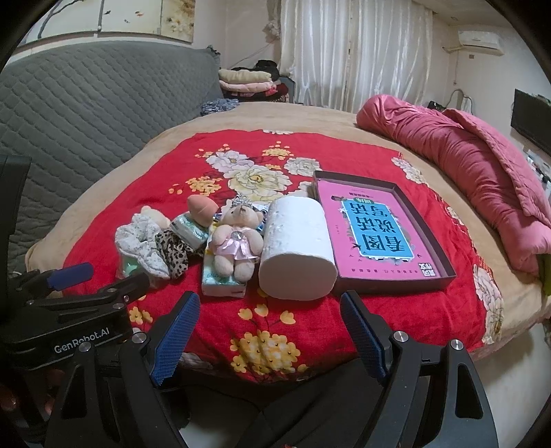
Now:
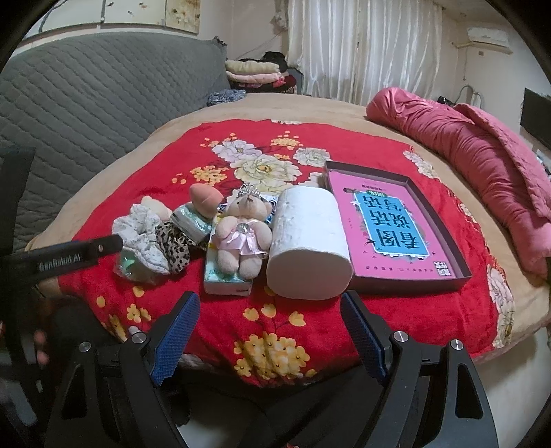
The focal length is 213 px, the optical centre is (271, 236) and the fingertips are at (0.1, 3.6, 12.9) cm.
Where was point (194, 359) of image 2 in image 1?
[194, 358]
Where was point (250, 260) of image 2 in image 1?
[244, 264]
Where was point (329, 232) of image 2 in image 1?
[316, 237]
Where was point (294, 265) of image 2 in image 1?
[283, 268]
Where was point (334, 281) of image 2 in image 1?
[321, 282]
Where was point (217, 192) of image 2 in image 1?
[213, 202]
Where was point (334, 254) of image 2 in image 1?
[319, 257]
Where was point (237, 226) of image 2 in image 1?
[232, 234]
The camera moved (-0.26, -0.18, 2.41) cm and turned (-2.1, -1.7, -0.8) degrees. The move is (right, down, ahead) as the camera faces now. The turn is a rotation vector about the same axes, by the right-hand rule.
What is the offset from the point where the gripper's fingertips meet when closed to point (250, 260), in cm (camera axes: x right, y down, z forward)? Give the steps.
Match in image 1: (244, 264)
Lens distortion: small
Corrected for the turn = (244, 264) rotated by (2.1, 1.7, 0.8) degrees = (250, 256)
Disparity in y = 256 - 260 = -4 px, too small to triangulate
Depth ~ 22.4 cm
Right of the camera = (x - centre x) * depth / focal length = (250 - 271) * 22.4 / 213 = -2.2 cm
Down from the camera = (y - centre y) * depth / focal length = (260 - 236) * 22.4 / 213 = 2.5 cm
Offset = (right, down, depth) - fingertips = (-2.2, 2.5, 22.4) - (0.1, 3.6, 12.9) = (-2.3, -1.1, 9.5) cm
Between the fingers? no
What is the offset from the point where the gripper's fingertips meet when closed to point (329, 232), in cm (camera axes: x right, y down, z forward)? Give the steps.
Match in image 1: (316, 237)
Lens distortion: small
Corrected for the turn = (316, 237) rotated by (2.1, 1.7, 0.8) degrees = (323, 230)
Disparity in x = 323 - 329 = -6 px, too small to triangulate
Depth ~ 21.4 cm
Right of the camera ~ 6.0 cm
Down from the camera ~ -0.4 cm
Offset = (right, down, depth) - fingertips = (6.0, -0.4, 21.4) - (0.1, 3.6, 12.9) = (5.9, -4.0, 8.5) cm
Between the fingers? no
